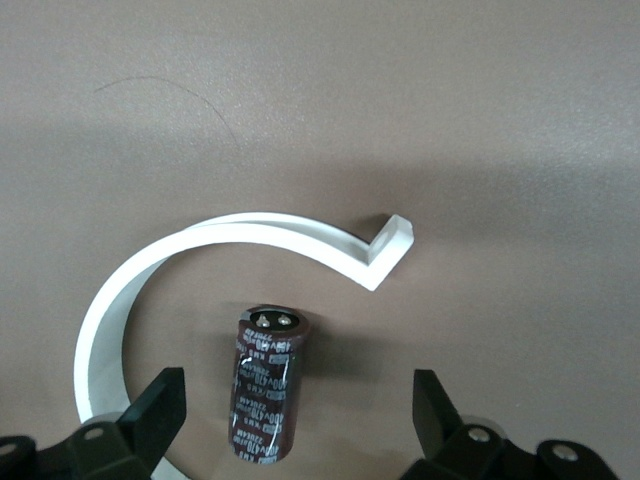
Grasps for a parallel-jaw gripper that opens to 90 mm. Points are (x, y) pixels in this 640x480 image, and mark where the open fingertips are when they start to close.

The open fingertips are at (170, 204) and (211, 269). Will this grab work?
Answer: Yes

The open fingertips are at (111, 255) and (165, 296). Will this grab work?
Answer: Yes

